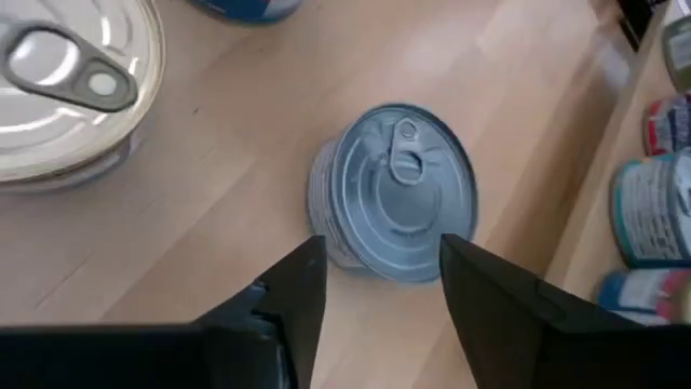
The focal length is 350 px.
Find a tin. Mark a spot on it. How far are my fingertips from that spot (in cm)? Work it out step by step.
Where the fingertips would meet: pixel (378, 254), depth ≈ 10.9 cm
Tin: pixel (400, 184), depth ≈ 16.5 cm
Forward = object depth - fingertip depth = 16.5 - 10.9 = 5.6 cm
Right of the fingertips ≈ 1.6 cm
Down from the fingertips ≈ -2.3 cm
Straight-line distance = sqrt(forward^2 + right^2 + down^2) = sqrt(5.6^2 + 1.6^2 + (-2.3)^2) = 6.3 cm
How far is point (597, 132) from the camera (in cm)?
32.7
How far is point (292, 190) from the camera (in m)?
0.171
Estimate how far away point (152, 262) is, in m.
0.138
